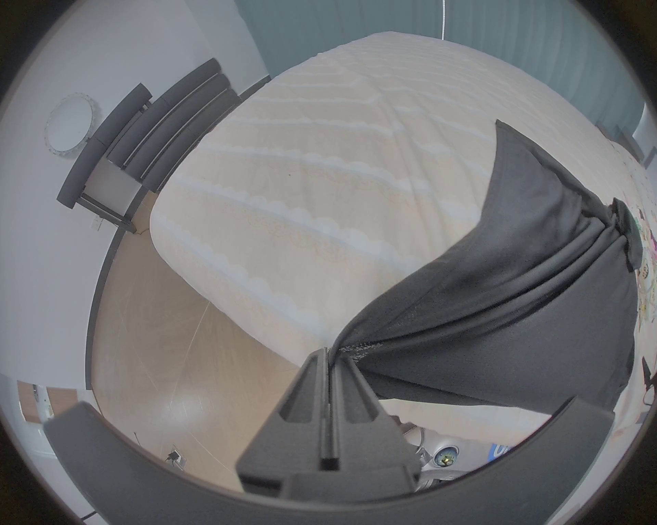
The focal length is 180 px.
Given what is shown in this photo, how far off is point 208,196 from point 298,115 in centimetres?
18.4

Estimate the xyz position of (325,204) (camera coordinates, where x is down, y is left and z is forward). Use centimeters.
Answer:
(-5.5, 0.1, 16.4)

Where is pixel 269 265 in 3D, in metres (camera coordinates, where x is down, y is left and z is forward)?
(0.003, 0.052, 0.157)

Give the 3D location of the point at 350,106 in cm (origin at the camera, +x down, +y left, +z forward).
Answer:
(-23.1, -3.5, 21.0)

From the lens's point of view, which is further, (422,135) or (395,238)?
(422,135)

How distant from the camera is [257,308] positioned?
153 millimetres

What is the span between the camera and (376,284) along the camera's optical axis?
0.439 ft

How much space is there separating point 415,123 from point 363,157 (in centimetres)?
9.9

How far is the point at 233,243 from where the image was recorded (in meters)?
0.173

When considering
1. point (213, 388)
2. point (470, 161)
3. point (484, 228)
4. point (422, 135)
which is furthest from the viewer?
point (213, 388)

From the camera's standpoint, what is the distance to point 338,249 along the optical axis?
148mm

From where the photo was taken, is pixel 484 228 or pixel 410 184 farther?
pixel 410 184

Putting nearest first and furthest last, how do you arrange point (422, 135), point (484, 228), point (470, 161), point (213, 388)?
point (484, 228) → point (470, 161) → point (422, 135) → point (213, 388)

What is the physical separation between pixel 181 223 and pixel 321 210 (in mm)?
204

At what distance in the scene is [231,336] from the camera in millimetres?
598

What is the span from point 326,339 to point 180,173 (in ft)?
1.184

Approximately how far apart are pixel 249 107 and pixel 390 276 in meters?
0.419

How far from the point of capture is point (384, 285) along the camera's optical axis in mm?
132

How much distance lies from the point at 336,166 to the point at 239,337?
657 millimetres

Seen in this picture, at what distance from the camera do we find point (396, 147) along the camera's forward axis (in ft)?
0.555

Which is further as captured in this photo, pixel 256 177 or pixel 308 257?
pixel 256 177

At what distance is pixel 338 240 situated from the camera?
151 mm

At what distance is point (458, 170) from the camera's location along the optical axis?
0.148 m
